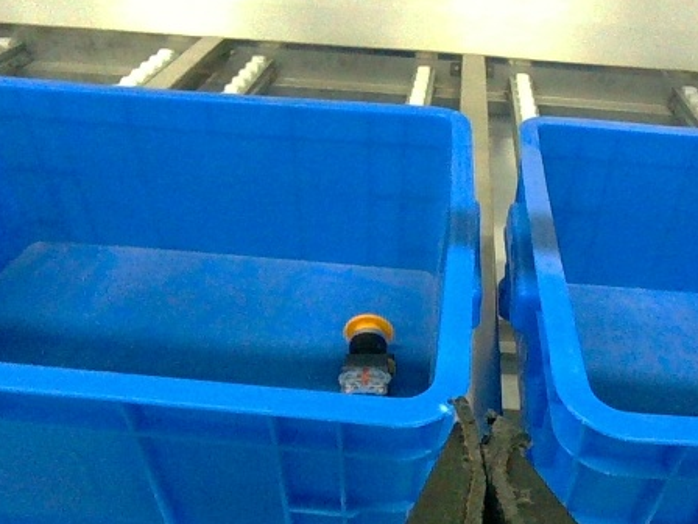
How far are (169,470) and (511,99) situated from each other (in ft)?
2.866

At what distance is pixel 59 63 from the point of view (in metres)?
1.230

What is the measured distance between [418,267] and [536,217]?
0.215m

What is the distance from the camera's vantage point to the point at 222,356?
1.698 feet

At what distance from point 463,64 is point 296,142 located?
0.619 metres

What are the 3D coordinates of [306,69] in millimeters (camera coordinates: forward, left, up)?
(1163, 74, 346)

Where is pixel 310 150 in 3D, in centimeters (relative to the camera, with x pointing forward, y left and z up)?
(53.5, 3.0, 9.3)

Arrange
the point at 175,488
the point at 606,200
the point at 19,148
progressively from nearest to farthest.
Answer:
the point at 175,488, the point at 606,200, the point at 19,148

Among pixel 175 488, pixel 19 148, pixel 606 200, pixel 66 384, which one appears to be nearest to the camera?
pixel 66 384

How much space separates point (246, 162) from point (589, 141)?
0.284 metres

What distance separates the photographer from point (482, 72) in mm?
1025

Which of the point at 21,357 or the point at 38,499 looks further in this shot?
the point at 21,357

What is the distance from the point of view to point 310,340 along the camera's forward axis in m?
0.525

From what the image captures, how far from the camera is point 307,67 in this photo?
1.162m

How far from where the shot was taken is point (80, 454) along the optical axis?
303 mm

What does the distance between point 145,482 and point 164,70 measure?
84.0cm

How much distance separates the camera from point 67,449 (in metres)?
0.301

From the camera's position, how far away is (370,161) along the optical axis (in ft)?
1.742

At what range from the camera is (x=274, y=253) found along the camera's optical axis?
607 millimetres

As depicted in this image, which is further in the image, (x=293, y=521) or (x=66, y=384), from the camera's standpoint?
(x=293, y=521)

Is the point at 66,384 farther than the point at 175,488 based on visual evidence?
No

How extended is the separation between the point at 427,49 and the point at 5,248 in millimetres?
778

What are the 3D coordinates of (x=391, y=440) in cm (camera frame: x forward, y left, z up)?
(25.9, -1.8, -7.5)
